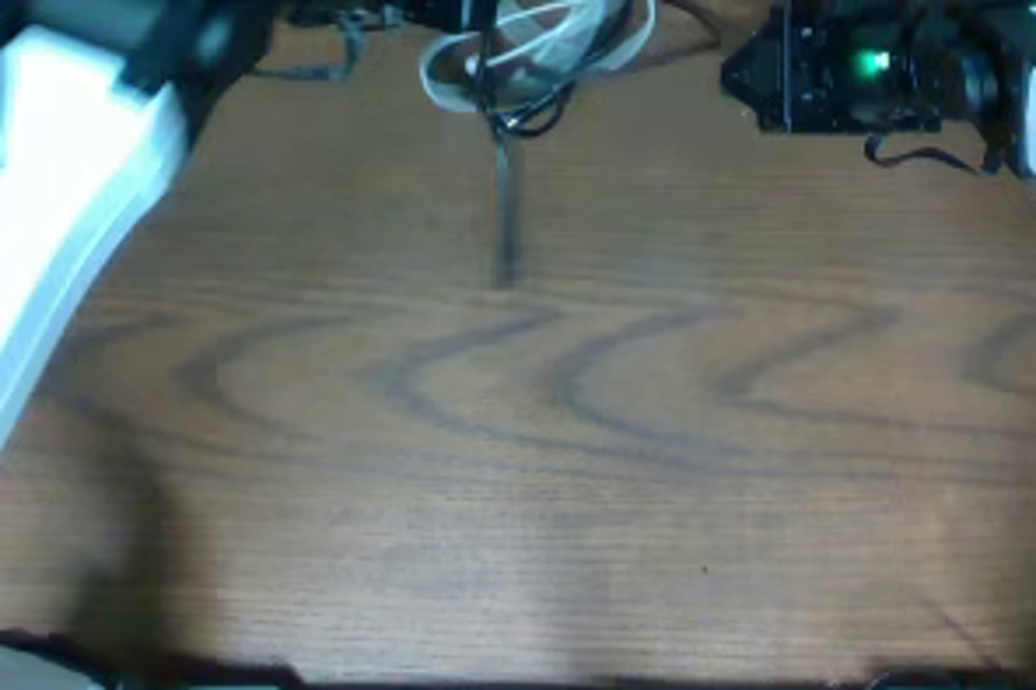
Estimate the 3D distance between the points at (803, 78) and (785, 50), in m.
0.02
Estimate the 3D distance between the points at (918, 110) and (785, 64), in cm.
6.7
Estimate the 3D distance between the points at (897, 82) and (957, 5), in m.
0.04
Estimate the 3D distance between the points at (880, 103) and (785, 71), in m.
0.05
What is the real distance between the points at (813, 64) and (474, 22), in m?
0.24
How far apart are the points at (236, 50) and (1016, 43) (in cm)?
30.9
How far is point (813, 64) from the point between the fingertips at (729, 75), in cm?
10.4
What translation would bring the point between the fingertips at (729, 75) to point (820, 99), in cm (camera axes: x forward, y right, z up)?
-10.0, 2.7, -1.5
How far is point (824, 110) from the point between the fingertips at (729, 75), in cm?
10.5
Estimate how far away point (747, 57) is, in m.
0.86
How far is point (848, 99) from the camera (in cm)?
78.0
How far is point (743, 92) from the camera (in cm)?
86.3
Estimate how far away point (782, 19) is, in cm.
78.0
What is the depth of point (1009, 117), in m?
0.64
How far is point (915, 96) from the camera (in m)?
0.74
